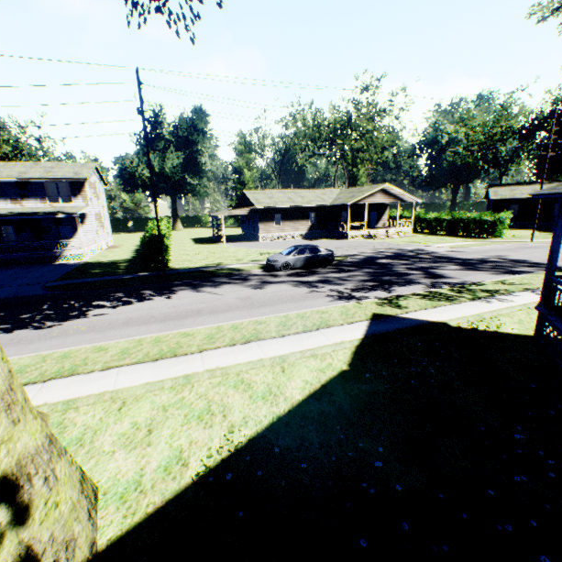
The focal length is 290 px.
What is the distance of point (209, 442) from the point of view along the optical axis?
5638 millimetres

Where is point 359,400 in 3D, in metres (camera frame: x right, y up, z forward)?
(1.81, -2.74, 6.73)

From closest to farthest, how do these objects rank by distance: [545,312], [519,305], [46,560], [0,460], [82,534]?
[0,460]
[46,560]
[82,534]
[545,312]
[519,305]

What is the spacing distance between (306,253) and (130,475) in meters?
17.1

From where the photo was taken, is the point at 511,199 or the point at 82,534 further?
the point at 511,199

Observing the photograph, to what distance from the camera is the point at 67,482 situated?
355 cm

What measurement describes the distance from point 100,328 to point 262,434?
8832 millimetres

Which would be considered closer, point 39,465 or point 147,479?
point 39,465

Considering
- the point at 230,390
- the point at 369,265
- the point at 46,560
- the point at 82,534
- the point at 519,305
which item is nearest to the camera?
the point at 46,560

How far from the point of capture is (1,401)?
2933mm

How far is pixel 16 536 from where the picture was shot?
2.79m

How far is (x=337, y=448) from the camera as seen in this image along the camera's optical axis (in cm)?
539

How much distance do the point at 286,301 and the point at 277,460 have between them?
9166 mm

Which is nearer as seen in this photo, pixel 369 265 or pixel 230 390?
pixel 230 390

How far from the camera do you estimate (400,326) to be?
10.4 m

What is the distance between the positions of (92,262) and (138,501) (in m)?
27.6

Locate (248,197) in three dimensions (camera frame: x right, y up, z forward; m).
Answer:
(-4.24, 10.95, 38.63)

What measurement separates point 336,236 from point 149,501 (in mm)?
40822

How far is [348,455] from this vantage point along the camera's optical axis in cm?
519

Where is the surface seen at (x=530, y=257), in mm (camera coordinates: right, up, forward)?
(19019, 1814, 22512)

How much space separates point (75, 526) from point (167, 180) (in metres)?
63.9

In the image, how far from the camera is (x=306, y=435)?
18.8 feet

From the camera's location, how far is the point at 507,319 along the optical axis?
36.1 feet
